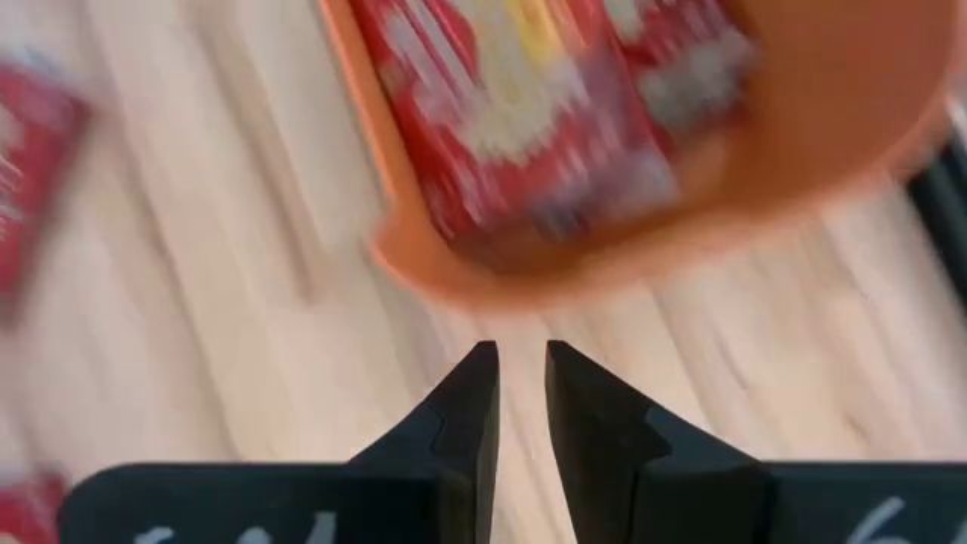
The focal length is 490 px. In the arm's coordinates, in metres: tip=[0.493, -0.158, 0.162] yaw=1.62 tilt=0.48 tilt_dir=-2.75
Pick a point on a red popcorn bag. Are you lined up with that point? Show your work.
Red popcorn bag: at (522, 118)
Going straight down, the gripper lands at: (550, 335)
Offset right in the picture ≈ -0.009 m
Offset up in the picture ≈ 0.095 m
Picture right, in the arm's axes = (cos(yaw), sin(yaw)) = (cos(1.62), sin(1.62)) = (-0.049, 0.999)
Picture up, in the arm's axes = (-sin(yaw), cos(yaw)) = (-0.999, -0.049)
Move = offset right · picture right + offset up · picture up = -0.009 · (-0.049, 0.999) + 0.095 · (-0.999, -0.049) = (-0.094, -0.014) m
Target = tip + move = (0.493, -0.158) + (-0.094, -0.014) = (0.399, -0.172) m
Distance to move = √((-0.094)² + (-0.014)²) = 0.095 m
Lined up (within 0.02 m)? 0.095 ≥ 0.02, so no
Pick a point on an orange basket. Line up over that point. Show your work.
Orange basket: at (851, 82)
Going straight down, the gripper lands at: (550, 335)
Offset right in the picture ≈ 0.109 m
Offset up in the picture ≈ 0.092 m
Picture right, in the arm's axes = (cos(yaw), sin(yaw)) = (cos(1.62), sin(1.62)) = (-0.049, 0.999)
Picture up, in the arm's axes = (-sin(yaw), cos(yaw)) = (-0.999, -0.049)
Move = offset right · picture right + offset up · picture up = 0.109 · (-0.049, 0.999) + 0.092 · (-0.999, -0.049) = (-0.097, 0.104) m
Target = tip + move = (0.493, -0.158) + (-0.097, 0.104) = (0.396, -0.054) m
Distance to move = √((-0.097)² + 0.104²) = 0.142 m
Lined up before the move (within 0.02 m)? 0.142 ≥ 0.02, so no
